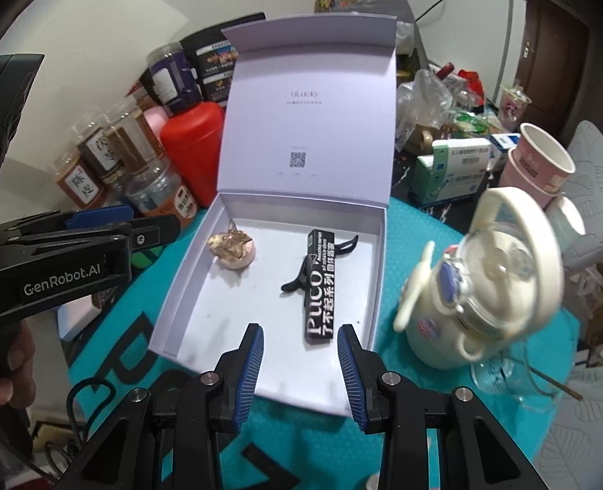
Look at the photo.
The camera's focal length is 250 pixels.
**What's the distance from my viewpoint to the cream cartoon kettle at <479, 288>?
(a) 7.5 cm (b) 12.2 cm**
(b)

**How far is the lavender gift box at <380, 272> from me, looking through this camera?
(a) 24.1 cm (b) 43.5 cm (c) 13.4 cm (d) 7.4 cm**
(a)

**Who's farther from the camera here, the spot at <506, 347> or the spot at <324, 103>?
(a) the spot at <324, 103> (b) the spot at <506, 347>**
(a)

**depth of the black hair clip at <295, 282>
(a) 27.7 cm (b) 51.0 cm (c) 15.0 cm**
(a)

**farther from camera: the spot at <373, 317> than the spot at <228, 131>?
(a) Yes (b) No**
(b)

